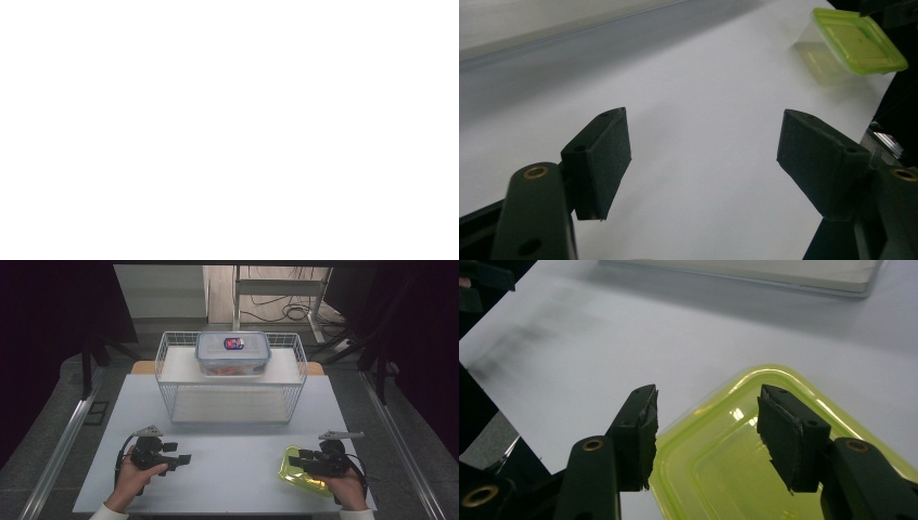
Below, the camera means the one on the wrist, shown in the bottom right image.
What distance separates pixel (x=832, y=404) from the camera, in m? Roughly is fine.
Approximately 0.17 metres.
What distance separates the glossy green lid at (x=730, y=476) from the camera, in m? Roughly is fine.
Approximately 0.18 metres.
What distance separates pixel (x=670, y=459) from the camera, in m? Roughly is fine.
Approximately 0.20 metres.
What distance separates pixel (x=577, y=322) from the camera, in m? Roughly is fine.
Approximately 0.34 metres.
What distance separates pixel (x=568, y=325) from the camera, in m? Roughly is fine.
Approximately 0.35 metres.
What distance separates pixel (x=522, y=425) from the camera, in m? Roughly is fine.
Approximately 0.29 metres.
